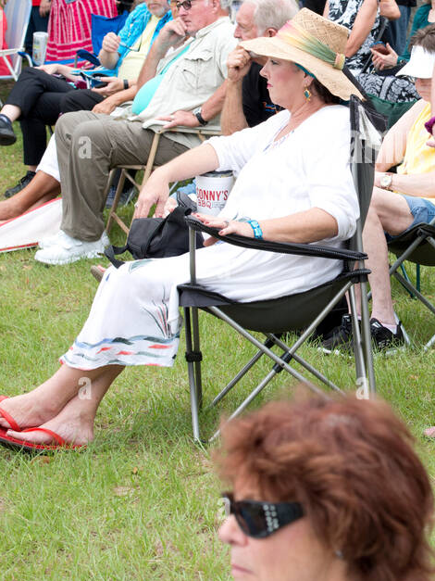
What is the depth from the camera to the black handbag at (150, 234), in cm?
468.0
